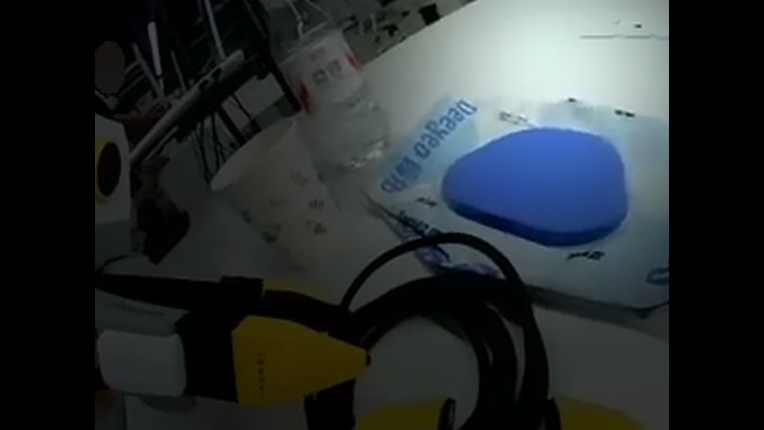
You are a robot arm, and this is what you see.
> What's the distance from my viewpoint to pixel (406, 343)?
Roughly 6.6 inches
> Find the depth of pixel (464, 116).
Roughly 10.5 inches
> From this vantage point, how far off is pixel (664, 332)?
Roughly 4.1 inches
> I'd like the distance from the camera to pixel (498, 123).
Roughly 9.6 inches
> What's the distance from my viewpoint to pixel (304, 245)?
Roughly 9.7 inches
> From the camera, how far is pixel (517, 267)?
Roughly 6.2 inches
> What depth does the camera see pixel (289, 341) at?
Roughly 5.0 inches
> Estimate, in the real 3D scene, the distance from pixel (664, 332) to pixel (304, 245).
Roughly 8.1 inches
